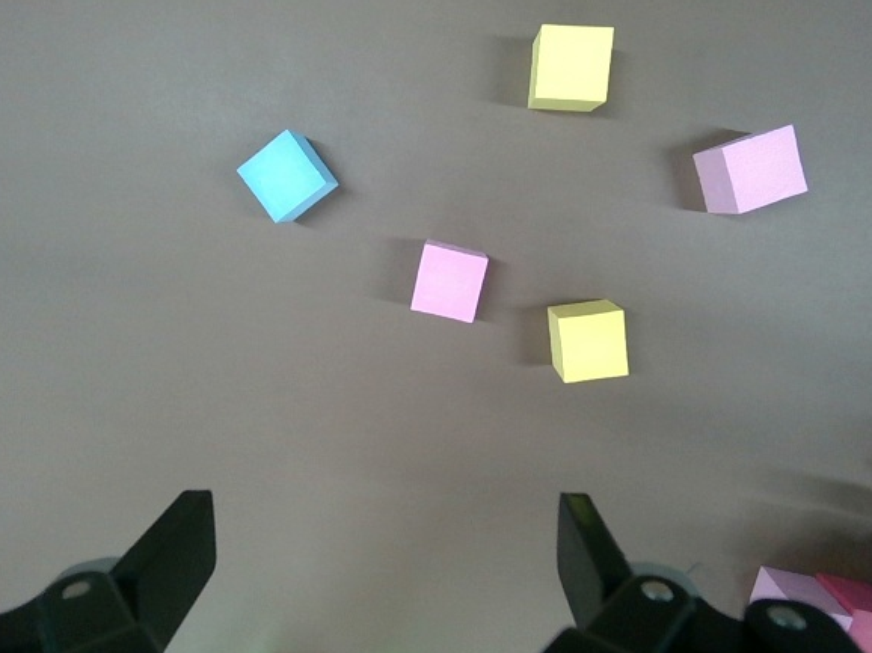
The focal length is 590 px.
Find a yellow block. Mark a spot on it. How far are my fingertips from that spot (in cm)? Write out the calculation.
Where the fingertips would meet: at (385, 525), depth ≈ 16.4 cm
Yellow block: at (571, 53), depth ≈ 49.3 cm
Ahead = object depth - fingertip depth = 49.3 - 16.4 = 32.9 cm
Right of the fingertips ≈ 13.6 cm
Down from the fingertips ≈ -27.5 cm
Distance = sqrt(ahead^2 + right^2 + down^2) = sqrt(32.9^2 + 13.6^2 + (-27.5)^2) = 45.0 cm
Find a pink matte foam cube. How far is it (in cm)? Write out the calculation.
Position in the image: (755, 171)
Edges: (742, 137), (760, 205)
Size in the image = sqrt((760 - 742)^2 + (205 - 137)^2) = 70 px
True size ≈ 6.1 cm
Depth = focal length * true size / size in the image = 590 * 6.1 / 70 = 51.4 cm
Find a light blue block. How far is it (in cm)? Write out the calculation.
Position in the image: (288, 178)
Edges: (258, 197), (315, 155)
Size in the image = sqrt((315 - 258)^2 + (197 - 155)^2) = 71 px
True size ≈ 6.5 cm
Depth = focal length * true size / size in the image = 590 * 6.5 / 71 = 54.0 cm
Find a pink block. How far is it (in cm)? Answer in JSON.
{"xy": [774, 584], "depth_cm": 61.1}
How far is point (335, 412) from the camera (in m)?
0.63
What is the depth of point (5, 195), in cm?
60.5
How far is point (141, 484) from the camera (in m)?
0.66
